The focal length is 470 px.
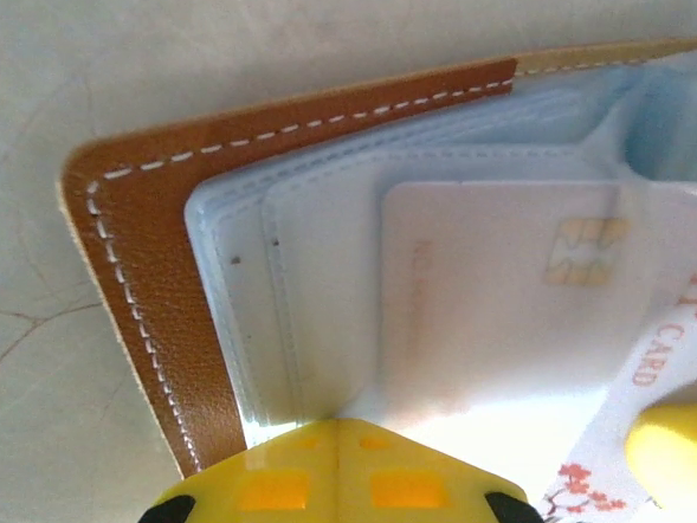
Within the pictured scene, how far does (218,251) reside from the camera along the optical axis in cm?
5.6

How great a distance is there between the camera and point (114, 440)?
0.07 m

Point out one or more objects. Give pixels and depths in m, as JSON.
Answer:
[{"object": "gold chip", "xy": [581, 252], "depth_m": 0.071}]

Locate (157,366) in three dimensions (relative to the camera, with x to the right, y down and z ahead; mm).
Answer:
(-27, 15, 64)

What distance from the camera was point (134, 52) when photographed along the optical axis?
0.05 m

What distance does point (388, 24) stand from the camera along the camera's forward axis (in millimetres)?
62

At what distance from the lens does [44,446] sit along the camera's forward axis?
6.8cm

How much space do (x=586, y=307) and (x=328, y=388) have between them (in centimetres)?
4.5

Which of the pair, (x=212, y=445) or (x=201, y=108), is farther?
(x=212, y=445)

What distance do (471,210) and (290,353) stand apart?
0.03 metres

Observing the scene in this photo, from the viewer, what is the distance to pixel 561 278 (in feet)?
0.24

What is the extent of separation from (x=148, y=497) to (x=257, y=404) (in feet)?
0.10

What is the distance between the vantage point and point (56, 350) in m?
0.06

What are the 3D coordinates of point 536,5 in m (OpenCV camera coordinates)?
(0.029, -0.039, 0.072)

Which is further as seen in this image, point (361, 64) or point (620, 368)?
point (620, 368)

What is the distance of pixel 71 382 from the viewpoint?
0.07 meters

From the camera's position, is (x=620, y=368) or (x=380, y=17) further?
(x=620, y=368)

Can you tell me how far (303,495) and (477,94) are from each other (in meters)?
0.06
